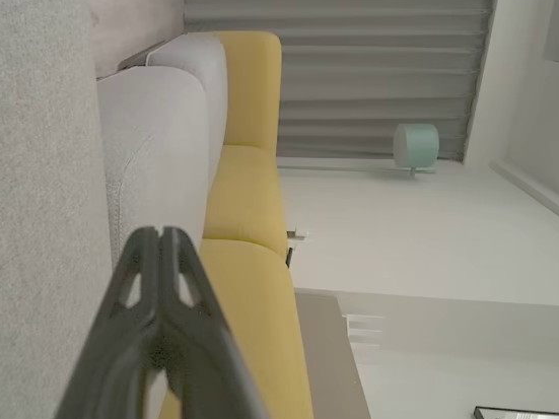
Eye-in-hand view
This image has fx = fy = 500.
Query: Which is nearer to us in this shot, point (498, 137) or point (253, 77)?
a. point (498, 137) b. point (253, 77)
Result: b
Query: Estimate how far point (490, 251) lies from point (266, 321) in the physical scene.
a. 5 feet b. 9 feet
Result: a
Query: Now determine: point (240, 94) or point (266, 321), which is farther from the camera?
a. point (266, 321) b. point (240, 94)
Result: b
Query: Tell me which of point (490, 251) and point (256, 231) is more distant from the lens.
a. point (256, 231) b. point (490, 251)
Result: b
